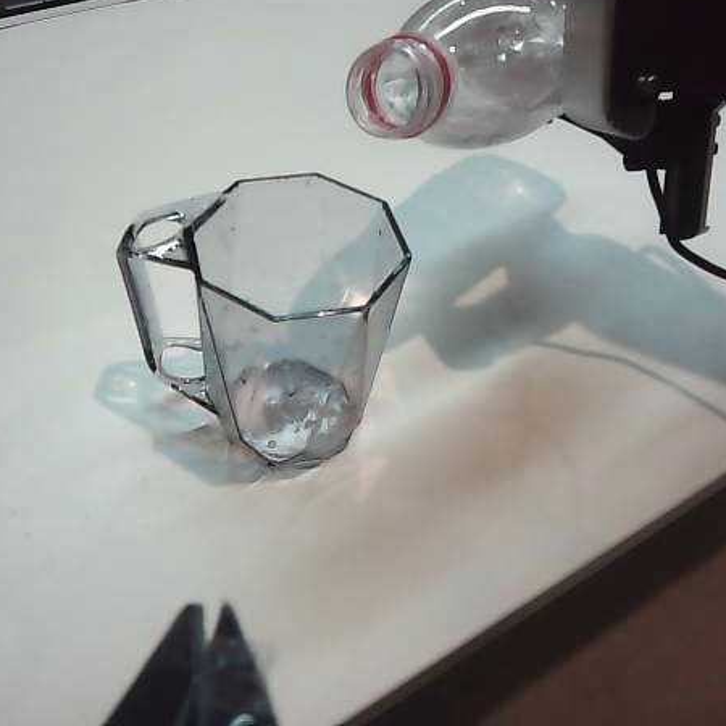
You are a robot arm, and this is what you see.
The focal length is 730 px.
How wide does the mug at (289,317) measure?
10.6 centimeters
